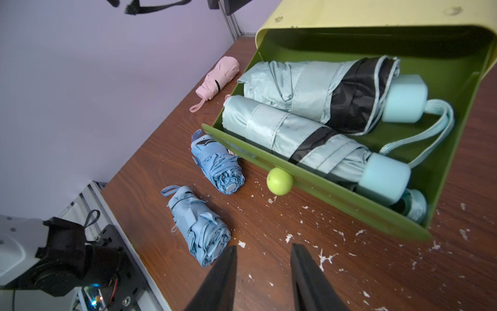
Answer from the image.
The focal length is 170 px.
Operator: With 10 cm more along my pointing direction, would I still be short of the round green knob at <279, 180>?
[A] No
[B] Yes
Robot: A
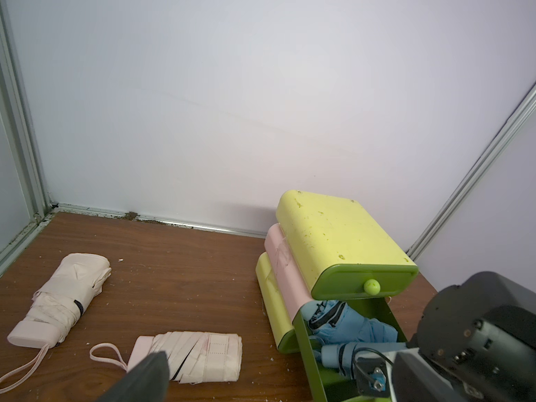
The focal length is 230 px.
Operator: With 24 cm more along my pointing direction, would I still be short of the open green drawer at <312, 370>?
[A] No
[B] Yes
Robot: A
